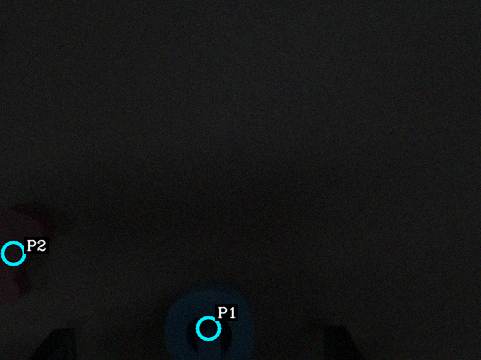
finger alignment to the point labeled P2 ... Left by 63 mm and up by 36 mm.
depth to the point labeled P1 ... 150 mm.
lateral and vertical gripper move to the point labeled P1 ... Right by 3 mm and up by 9 mm.
